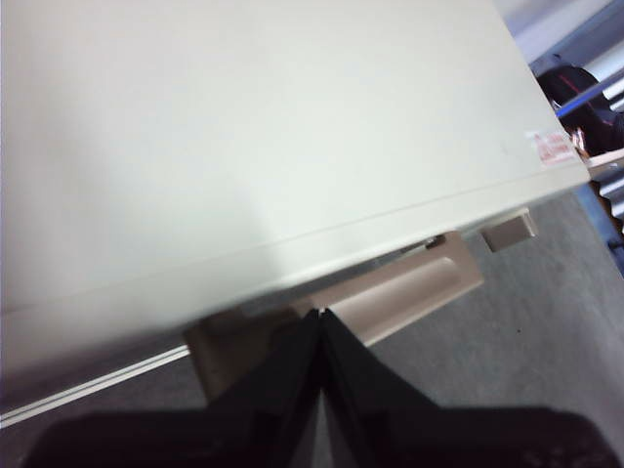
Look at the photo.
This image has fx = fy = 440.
pixel 589,389 / pixel 25,363 distance (mm) = 644
closer to viewer pixel 25,363 vs pixel 519,346 = pixel 25,363
Euclidean pixel 519,346–pixel 340,379 (mm) = 491
pixel 319,44 depth value (mm) = 172
depth of pixel 340,379 (mm) = 91
pixel 589,389 range from camera (mm) = 557
